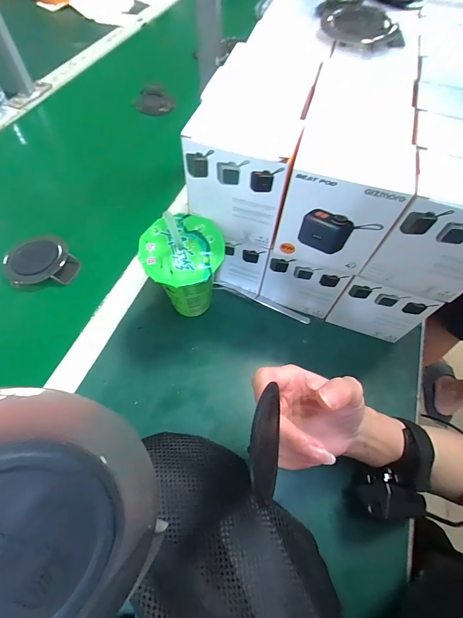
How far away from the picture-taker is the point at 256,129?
0.275 meters

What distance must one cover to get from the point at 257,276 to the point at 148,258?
0.145 metres

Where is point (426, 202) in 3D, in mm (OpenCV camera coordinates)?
(154, -84, 243)

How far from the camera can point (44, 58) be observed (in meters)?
0.726

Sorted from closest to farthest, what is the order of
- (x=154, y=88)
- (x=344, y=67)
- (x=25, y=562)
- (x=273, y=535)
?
(x=25, y=562)
(x=273, y=535)
(x=344, y=67)
(x=154, y=88)

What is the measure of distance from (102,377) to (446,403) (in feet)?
3.400

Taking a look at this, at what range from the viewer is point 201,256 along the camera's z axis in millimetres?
319

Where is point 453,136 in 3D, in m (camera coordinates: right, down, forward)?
(0.198, -0.154, 0.275)

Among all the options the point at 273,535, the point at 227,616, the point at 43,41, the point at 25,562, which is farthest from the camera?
the point at 43,41

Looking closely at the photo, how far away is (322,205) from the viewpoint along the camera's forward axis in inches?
10.81

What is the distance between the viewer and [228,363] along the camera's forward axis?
41.0 cm

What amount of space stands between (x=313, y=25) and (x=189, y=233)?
0.316 meters

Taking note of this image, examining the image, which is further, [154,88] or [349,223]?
[154,88]

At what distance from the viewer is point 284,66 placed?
0.326 m

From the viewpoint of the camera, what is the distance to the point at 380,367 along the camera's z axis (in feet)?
1.374

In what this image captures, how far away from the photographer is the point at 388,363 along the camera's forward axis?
0.415 meters

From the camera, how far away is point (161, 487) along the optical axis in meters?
0.272

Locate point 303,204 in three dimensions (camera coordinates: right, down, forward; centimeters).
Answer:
(6.4, -9.4, 27.8)

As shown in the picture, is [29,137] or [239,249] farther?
[29,137]

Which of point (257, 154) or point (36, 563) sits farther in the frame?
point (257, 154)

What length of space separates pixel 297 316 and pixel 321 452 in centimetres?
25.1

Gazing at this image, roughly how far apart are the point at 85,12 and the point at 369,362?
3.747ft

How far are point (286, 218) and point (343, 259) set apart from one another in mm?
77
